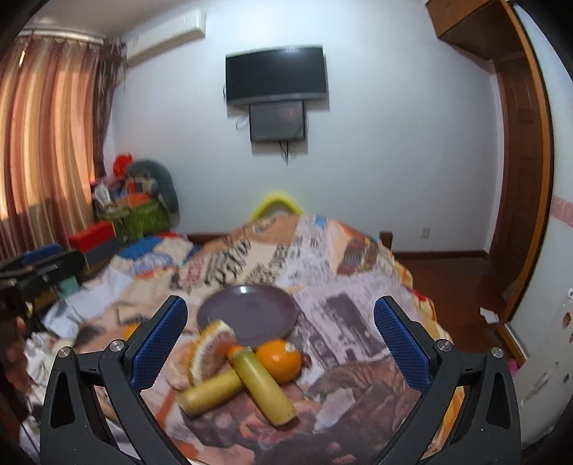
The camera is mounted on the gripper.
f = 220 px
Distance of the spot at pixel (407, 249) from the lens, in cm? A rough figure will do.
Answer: Approx. 170 centimetres
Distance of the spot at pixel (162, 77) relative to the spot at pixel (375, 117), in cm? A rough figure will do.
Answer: Approx. 184 centimetres
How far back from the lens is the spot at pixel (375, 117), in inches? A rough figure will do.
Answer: Approx. 53 inches
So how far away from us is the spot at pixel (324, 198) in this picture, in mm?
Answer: Approx. 1639 millimetres
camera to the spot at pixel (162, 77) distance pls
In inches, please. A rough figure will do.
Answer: Approx. 55 inches
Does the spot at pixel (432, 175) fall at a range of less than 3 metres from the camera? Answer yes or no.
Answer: Yes
